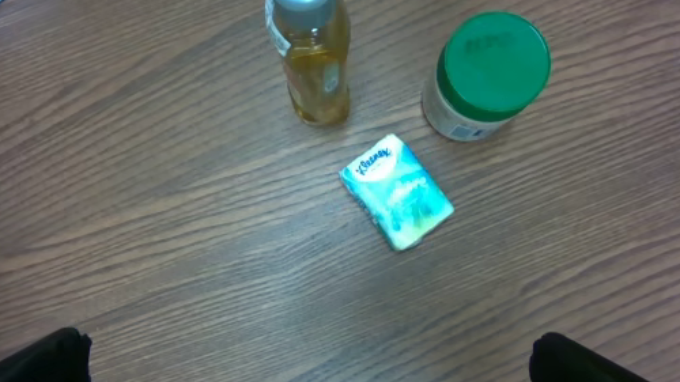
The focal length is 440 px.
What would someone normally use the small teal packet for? Wiping noses or hands
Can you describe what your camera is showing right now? I see a wood-grain surface with a bottle of amber liquid, a jar with a green lid and a small teal tissue pack, with dark gripper tips at the bottom corners.
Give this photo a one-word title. Tabletop
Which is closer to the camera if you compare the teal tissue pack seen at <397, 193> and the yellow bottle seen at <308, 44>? The yellow bottle.
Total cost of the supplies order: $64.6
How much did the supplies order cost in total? The supplies order cost $64.6 in total.
